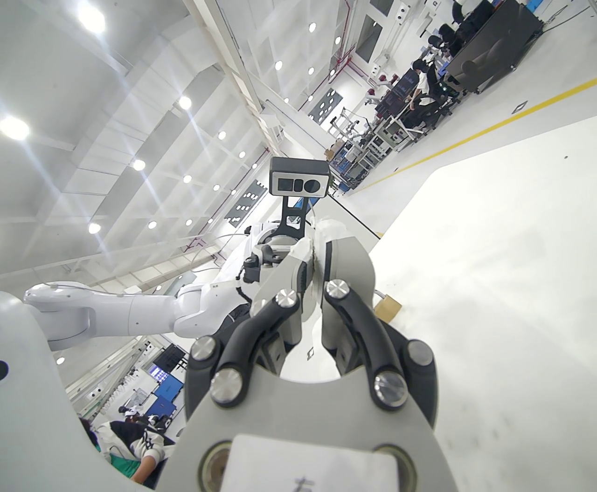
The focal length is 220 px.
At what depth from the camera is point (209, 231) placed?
23.000 ft

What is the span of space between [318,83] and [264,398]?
7.81 metres

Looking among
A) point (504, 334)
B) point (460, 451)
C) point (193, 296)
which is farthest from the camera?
point (193, 296)

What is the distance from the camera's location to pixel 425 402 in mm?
67

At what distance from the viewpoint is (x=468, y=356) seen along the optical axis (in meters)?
0.21

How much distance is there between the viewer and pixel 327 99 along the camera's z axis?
6.52 meters

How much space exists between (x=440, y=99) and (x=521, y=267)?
4.93 meters

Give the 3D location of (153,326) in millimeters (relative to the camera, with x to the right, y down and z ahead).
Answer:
(-309, 210, 466)

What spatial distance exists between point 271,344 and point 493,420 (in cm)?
21.0

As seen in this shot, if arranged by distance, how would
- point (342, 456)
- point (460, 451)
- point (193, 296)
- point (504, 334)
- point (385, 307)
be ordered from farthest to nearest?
1. point (193, 296)
2. point (385, 307)
3. point (504, 334)
4. point (460, 451)
5. point (342, 456)

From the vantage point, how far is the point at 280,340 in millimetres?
95

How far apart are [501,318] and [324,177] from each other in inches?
9.23

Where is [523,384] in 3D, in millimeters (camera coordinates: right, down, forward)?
(180, 124, 157)

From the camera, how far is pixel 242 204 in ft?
22.67

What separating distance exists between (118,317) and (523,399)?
62.8 centimetres

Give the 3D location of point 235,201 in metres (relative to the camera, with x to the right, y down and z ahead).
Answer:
(-1.882, -0.883, 6.933)

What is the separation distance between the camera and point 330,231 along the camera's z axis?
0.434 ft

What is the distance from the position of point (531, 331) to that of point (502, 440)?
9.4 cm

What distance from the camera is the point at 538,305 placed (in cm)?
18.8

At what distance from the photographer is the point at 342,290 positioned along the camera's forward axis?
9.9 cm

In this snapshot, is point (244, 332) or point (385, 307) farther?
point (385, 307)

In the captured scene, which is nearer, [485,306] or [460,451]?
[460,451]

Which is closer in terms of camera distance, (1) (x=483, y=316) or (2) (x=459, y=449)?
(2) (x=459, y=449)
